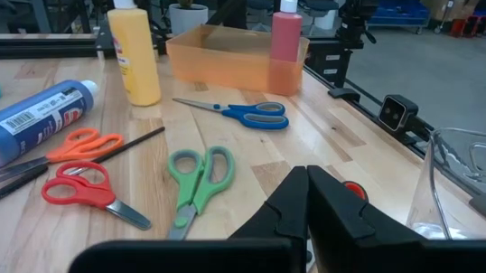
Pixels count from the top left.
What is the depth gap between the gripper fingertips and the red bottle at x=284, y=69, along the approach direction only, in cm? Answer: 41.6
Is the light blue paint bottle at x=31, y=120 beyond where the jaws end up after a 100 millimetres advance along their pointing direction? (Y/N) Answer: Y.
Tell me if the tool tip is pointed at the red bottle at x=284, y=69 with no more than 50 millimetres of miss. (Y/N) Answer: Y.
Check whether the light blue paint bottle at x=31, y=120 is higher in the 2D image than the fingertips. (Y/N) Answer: Y.
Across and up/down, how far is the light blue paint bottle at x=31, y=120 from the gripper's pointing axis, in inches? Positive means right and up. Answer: (-11.5, -2.0)
